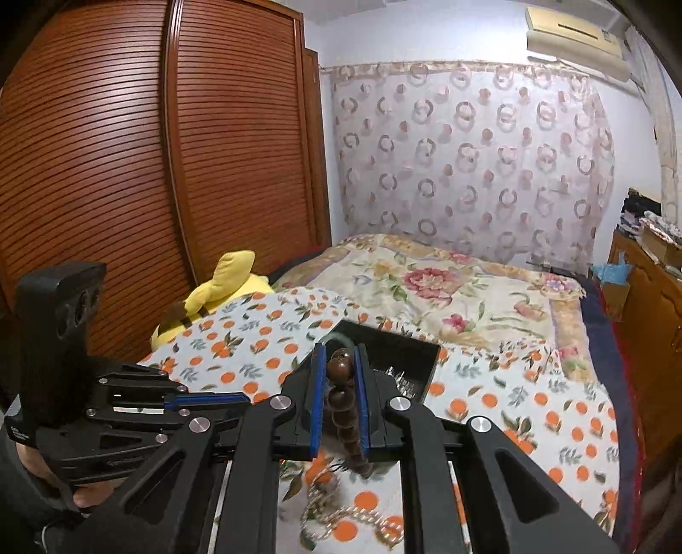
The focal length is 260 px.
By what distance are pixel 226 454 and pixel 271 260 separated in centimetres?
116.4

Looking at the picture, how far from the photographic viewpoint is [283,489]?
0.616ft

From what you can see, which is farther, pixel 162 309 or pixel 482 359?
pixel 162 309

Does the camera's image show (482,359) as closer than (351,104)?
Yes

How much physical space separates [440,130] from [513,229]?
36.31 inches

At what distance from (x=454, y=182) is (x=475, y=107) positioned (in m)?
0.636

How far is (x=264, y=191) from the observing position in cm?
105.1

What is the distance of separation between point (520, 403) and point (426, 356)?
14.0 centimetres

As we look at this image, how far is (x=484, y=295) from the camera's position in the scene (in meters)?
0.963

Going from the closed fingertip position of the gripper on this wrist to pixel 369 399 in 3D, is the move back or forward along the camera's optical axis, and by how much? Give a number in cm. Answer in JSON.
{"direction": "back", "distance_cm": 4.8}

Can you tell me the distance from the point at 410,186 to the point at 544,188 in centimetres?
107.5

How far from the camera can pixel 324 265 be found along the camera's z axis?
1.170 meters

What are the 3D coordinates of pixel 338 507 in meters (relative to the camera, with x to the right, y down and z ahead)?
(-0.001, 0.192, 0.170)

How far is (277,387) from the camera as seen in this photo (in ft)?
1.004

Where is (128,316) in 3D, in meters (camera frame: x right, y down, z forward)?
(-0.700, 0.097, 0.662)

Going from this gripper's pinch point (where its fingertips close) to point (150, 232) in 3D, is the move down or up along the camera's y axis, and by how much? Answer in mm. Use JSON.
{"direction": "up", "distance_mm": 219}

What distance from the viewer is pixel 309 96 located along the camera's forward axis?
1.097 metres

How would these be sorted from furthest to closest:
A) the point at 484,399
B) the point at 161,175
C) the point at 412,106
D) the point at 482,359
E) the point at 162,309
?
the point at 412,106, the point at 162,309, the point at 161,175, the point at 482,359, the point at 484,399

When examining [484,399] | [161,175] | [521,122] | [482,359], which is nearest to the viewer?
[484,399]

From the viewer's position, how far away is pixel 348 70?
1674mm

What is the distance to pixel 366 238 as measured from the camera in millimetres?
1445

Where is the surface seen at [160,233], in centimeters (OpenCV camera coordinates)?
(-60.6, -18.4, 72.4)

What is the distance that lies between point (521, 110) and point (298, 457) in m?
2.143

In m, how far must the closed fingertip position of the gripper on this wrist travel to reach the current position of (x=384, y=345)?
0.186

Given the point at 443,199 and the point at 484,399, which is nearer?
the point at 484,399

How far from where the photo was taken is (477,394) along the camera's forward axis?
0.265 metres

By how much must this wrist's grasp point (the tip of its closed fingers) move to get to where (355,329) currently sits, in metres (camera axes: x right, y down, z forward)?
(0.019, 0.014, 0.190)
